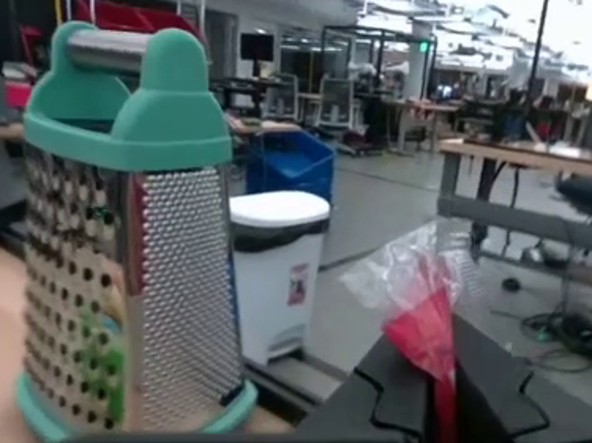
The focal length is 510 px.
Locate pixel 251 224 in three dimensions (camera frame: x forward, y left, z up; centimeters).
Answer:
(170.6, 13.6, -1.2)

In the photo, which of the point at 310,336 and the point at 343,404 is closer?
the point at 343,404

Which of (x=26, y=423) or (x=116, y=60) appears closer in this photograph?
(x=116, y=60)

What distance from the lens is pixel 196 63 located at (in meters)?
0.286

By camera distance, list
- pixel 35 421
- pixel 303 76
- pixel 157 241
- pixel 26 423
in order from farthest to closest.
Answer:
pixel 303 76 > pixel 26 423 > pixel 35 421 > pixel 157 241

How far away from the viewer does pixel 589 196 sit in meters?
2.903

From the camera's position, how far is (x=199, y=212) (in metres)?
0.304

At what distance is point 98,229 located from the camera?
28.8 cm

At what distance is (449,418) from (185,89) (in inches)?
9.71

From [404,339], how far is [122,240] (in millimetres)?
229

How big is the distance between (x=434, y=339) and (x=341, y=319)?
232.2cm

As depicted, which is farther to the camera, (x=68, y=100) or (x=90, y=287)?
(x=68, y=100)

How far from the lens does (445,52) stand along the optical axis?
4989 millimetres

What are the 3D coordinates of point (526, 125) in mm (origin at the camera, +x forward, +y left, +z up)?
(2581, -1222, 514)

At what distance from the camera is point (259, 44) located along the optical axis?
508.1 cm

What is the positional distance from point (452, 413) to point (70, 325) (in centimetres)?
28.5

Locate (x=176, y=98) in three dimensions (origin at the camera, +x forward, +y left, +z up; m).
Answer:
(0.282, 0.061, 0.064)

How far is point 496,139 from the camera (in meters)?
2.546

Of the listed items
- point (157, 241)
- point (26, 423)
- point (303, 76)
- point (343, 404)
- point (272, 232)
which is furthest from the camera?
point (303, 76)

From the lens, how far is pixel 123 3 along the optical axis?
15.641 feet

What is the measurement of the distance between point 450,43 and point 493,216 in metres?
3.101

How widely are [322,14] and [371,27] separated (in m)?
0.501

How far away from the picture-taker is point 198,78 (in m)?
0.289
